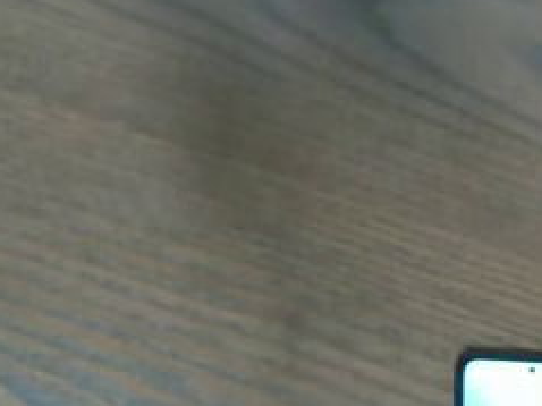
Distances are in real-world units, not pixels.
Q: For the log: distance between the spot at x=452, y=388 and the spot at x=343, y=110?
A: Around 15.2 centimeters.
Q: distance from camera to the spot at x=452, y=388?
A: Around 35.7 centimeters.
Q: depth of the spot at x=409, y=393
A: Around 35.4 centimeters.
